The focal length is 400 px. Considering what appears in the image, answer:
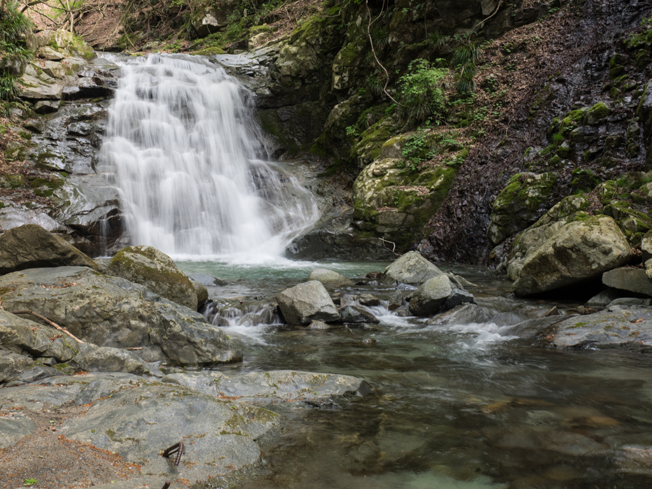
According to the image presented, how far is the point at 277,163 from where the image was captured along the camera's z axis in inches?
648

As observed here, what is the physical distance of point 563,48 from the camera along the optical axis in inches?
472

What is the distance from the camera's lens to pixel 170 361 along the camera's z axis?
4.03 m

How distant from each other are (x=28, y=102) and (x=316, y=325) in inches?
566

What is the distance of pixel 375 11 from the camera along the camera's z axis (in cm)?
1502

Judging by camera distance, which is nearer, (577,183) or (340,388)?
(340,388)

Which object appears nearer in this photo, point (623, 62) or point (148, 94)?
point (623, 62)

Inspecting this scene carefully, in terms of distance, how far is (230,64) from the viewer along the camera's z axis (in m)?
19.0

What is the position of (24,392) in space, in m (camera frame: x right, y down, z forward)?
(-1.86, 0.91, 2.50)

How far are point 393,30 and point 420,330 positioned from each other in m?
12.5

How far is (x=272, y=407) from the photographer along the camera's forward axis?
9.89ft

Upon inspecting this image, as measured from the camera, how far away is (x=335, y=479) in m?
2.14

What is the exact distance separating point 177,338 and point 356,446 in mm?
2386

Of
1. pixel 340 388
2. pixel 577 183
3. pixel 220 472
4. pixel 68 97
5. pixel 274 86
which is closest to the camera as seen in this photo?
pixel 220 472

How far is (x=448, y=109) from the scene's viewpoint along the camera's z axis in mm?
12562

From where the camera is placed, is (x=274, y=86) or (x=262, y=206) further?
(x=274, y=86)

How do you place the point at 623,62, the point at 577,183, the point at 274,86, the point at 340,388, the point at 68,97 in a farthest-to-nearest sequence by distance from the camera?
the point at 274,86
the point at 68,97
the point at 623,62
the point at 577,183
the point at 340,388

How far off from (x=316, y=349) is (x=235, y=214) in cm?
927

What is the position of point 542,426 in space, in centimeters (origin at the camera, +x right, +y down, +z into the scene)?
(148, 124, 277)

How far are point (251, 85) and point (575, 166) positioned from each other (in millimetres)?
13882

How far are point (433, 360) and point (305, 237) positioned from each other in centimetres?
779

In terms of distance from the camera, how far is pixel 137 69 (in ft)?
57.4

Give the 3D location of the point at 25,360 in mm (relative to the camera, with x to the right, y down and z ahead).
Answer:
(-2199, 851, 2965)
